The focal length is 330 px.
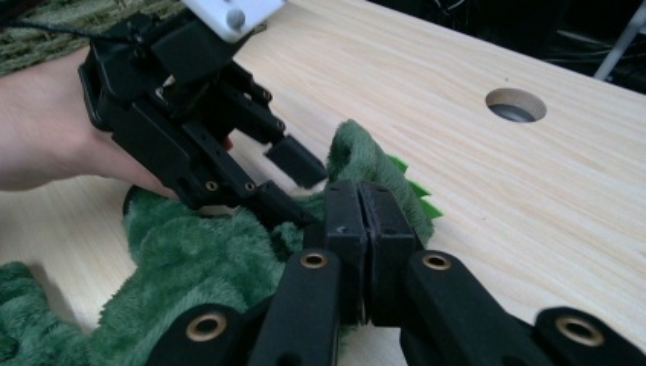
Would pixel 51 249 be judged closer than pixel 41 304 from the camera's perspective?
No

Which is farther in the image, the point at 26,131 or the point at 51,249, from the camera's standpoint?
the point at 51,249

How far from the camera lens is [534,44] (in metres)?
1.36

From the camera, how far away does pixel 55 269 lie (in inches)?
8.26

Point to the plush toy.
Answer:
(191, 258)

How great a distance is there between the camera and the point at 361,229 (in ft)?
0.25

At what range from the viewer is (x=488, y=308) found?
0.06 meters

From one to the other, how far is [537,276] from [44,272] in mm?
302

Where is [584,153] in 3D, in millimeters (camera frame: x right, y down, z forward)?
(199, -22, 250)

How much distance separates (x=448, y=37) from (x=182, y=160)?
0.34 meters

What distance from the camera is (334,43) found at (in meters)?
0.38

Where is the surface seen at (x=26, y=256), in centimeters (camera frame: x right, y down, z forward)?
(-19.5, 4.9, 21.7)

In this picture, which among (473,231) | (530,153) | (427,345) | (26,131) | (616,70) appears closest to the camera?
(427,345)

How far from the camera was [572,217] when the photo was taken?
21.4cm

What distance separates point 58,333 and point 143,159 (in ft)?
0.35

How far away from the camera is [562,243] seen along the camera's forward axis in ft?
0.67

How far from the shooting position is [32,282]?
199 millimetres

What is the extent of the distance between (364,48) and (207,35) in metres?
0.27
